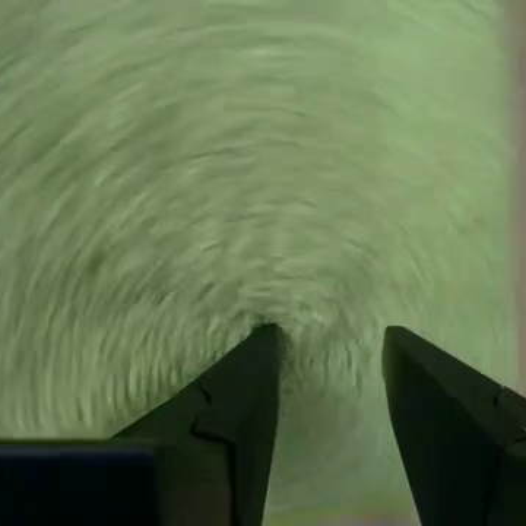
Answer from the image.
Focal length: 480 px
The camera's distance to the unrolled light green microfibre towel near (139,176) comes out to 9.6 centimeters.
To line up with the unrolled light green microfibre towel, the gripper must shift left.
